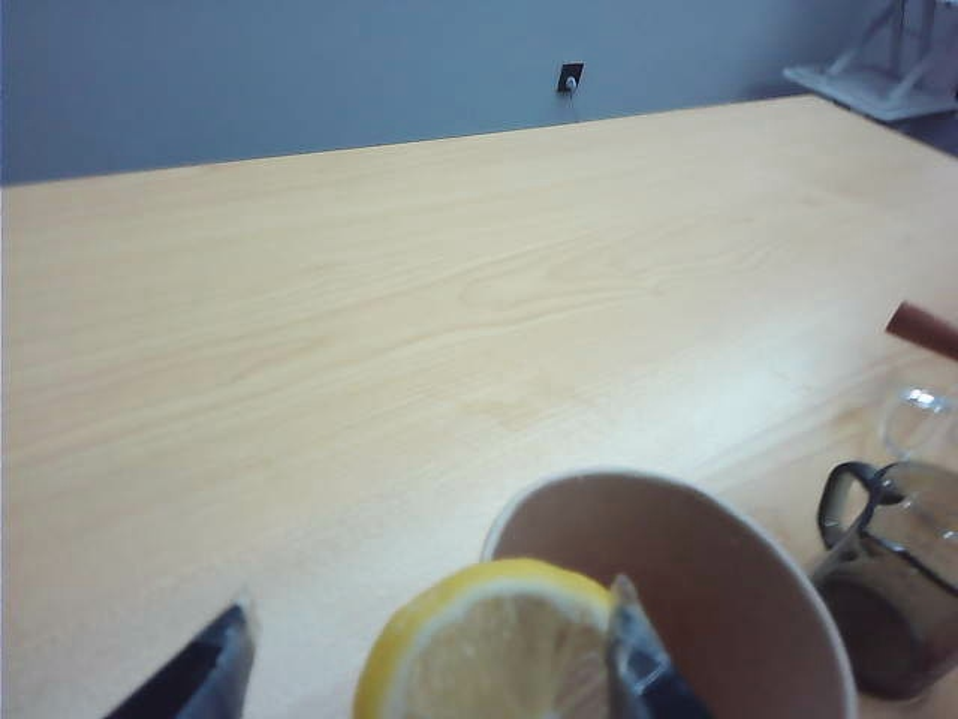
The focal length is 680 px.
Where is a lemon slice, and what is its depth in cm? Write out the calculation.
Location: (503, 640)
Edge pixels: (377, 638), (603, 638)
Size in the image = 603 - 377 = 226 px
Actual size ≈ 3.7 cm
Depth = focal length × actual size / size in the image = 680 × 3.7 / 226 = 11.1 cm
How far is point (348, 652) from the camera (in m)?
0.211
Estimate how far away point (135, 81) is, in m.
1.335
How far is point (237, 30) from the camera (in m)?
1.409
